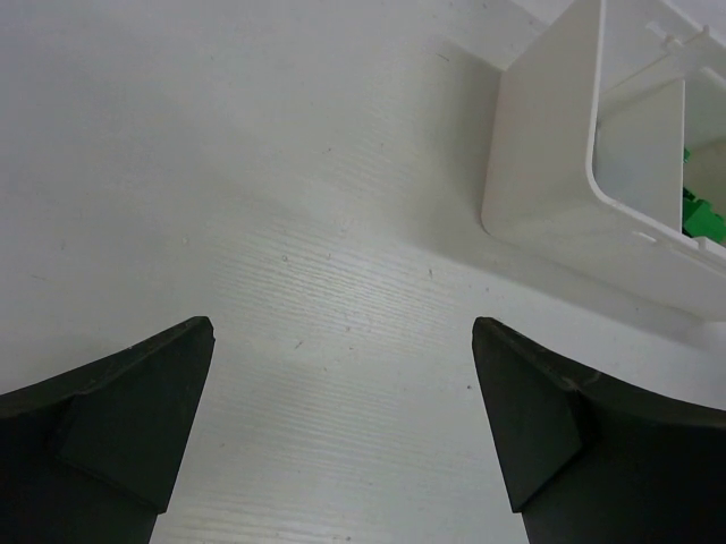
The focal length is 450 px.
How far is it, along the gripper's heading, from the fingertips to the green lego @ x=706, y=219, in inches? Along where the gripper points, the separation between its tips and the green lego @ x=706, y=219 is 5.1 in.
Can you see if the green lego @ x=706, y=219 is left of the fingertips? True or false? false
